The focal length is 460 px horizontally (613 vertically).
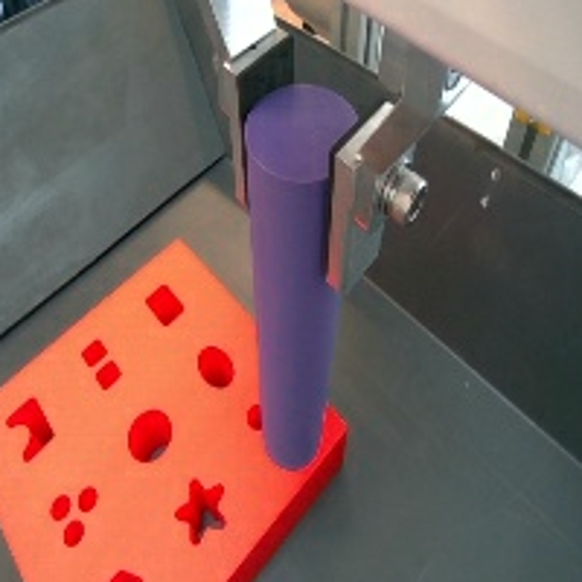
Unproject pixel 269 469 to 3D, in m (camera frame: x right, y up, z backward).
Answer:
(-0.017, -0.101, -0.339)

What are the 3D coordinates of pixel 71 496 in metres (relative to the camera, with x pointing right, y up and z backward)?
(-0.165, -0.116, -0.331)

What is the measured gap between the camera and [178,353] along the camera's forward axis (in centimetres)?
39.2

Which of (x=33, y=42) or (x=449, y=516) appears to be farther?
(x=33, y=42)

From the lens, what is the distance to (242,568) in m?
0.316

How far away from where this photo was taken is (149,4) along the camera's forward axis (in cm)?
56.6

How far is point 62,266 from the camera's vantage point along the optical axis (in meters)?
0.498

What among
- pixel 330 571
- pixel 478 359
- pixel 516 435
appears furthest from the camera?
pixel 478 359

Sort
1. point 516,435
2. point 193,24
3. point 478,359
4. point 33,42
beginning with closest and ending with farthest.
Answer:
point 516,435 < point 478,359 < point 33,42 < point 193,24

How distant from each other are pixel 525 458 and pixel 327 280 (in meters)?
0.330

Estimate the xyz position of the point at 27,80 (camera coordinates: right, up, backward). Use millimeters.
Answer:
(-290, 174, -495)

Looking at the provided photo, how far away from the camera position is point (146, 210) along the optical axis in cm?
54.8

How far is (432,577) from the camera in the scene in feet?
1.134

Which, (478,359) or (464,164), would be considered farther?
(478,359)

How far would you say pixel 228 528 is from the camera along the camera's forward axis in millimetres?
318

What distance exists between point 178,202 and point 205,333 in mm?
206

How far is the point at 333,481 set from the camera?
38.5cm

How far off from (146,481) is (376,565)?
0.185m

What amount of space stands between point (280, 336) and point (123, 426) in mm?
245

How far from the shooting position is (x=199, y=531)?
35.4 cm

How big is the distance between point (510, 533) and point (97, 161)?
505 millimetres

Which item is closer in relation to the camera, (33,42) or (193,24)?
(33,42)

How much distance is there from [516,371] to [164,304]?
0.327 metres
